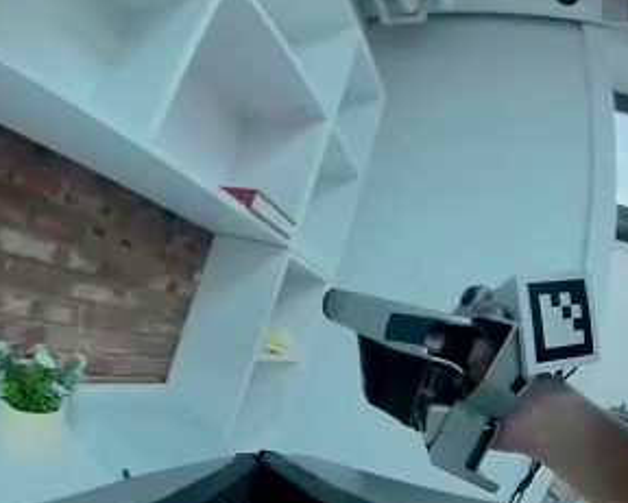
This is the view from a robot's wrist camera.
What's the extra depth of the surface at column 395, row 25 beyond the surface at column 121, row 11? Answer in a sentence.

The surface at column 395, row 25 sits deeper in the scene than the surface at column 121, row 11, by 109.6 cm.

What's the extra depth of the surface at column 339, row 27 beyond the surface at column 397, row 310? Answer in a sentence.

The surface at column 339, row 27 sits deeper in the scene than the surface at column 397, row 310, by 61.5 cm.

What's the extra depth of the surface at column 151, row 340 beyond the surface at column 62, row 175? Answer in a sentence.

The surface at column 151, row 340 sits deeper in the scene than the surface at column 62, row 175, by 26.4 cm.

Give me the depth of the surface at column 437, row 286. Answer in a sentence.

Relative to the camera, the surface at column 437, row 286 sits at a depth of 114.7 cm.

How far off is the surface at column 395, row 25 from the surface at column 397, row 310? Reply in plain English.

Straight-line distance, the surface at column 397, row 310 to the surface at column 395, row 25: 185.3 cm.

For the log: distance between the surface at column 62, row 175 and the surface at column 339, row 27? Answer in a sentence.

The real-world distance between the surface at column 62, row 175 and the surface at column 339, row 27 is approximately 79.2 cm.

